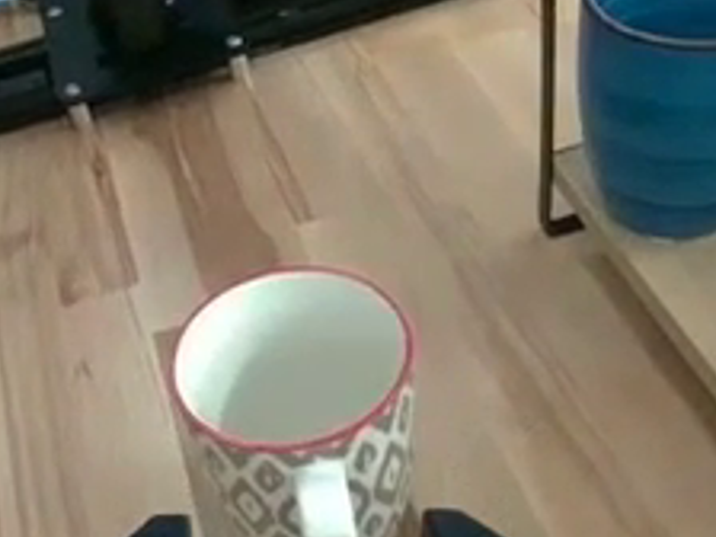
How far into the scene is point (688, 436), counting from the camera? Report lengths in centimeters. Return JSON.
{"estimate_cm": 44.5}
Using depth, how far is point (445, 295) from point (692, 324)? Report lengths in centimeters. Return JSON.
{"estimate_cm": 12.6}
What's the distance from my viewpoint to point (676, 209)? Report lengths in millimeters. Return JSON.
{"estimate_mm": 446}
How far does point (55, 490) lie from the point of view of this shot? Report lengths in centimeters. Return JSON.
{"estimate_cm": 45.2}
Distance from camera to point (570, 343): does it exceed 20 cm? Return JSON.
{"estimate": true}
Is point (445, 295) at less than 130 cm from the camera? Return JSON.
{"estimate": true}
